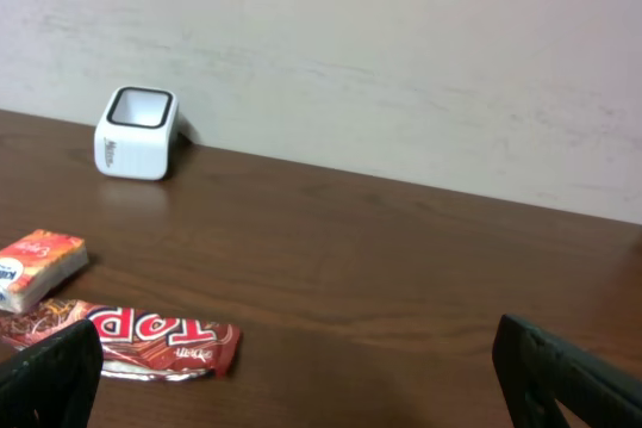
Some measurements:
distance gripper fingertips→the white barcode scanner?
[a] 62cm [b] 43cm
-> b
